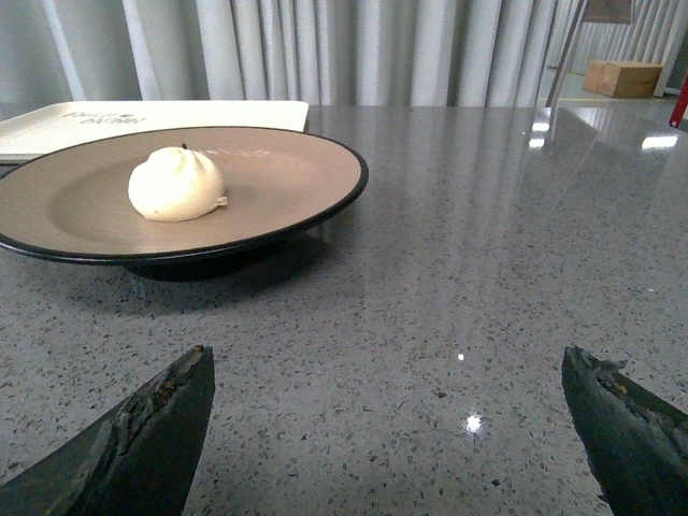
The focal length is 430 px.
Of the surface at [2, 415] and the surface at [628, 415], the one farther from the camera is the surface at [2, 415].
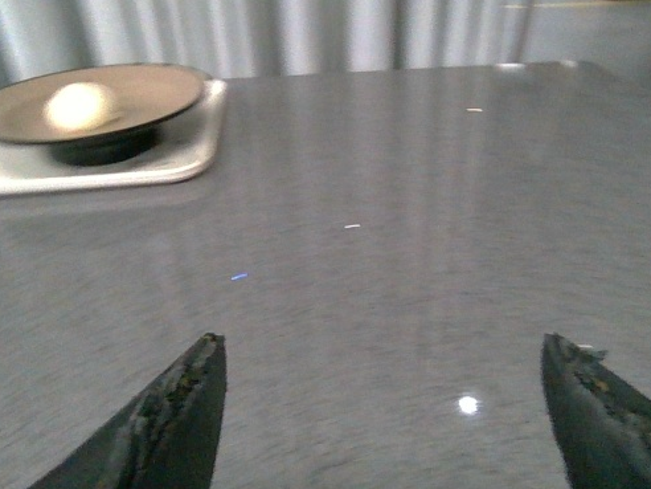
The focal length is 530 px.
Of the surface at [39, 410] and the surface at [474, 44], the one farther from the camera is the surface at [474, 44].
